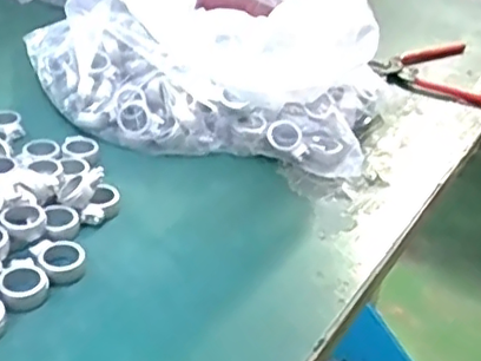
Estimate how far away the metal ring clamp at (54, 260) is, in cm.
37.8
